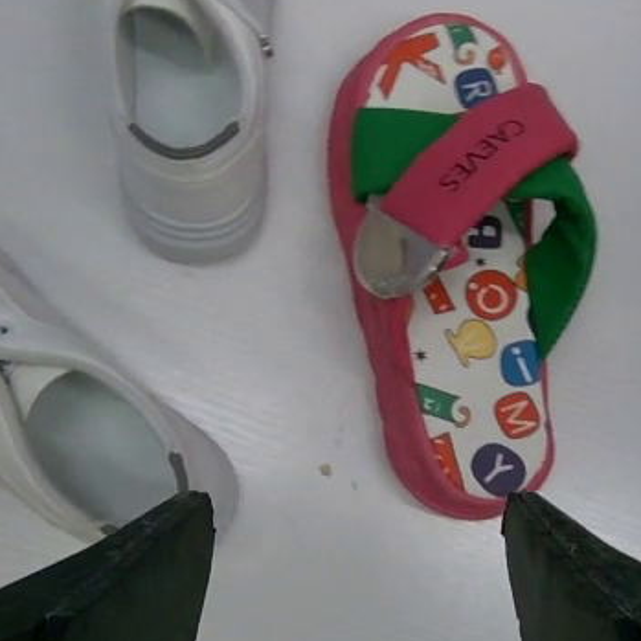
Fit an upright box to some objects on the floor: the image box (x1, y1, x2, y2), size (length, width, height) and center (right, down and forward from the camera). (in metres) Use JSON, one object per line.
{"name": "red and green sandal", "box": [329, 13, 597, 520], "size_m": [0.246, 0.107, 0.082], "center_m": [0.068, -0.032, 0.350]}

